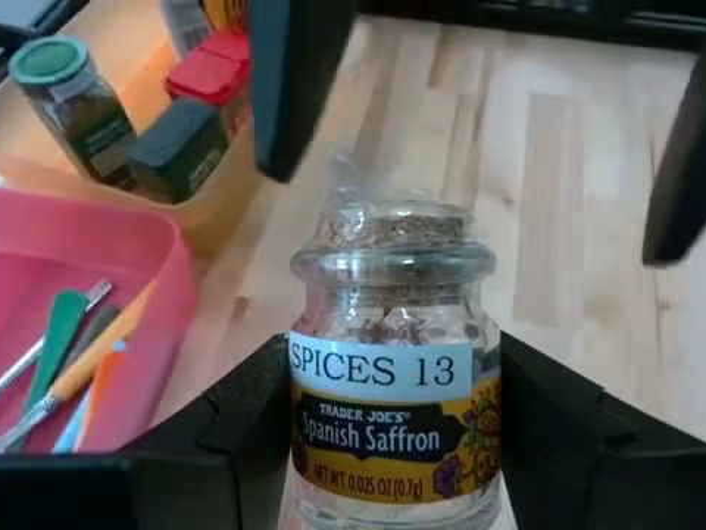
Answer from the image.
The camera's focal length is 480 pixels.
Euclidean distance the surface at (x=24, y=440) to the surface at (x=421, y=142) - 0.33 meters.
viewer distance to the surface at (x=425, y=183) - 0.36 meters.
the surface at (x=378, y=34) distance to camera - 0.45 meters.
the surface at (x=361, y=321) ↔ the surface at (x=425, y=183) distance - 0.29 meters.
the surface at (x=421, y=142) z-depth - 0.38 meters.
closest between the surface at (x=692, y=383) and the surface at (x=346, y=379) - The surface at (x=346, y=379).
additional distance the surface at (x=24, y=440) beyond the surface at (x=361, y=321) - 0.18 meters.
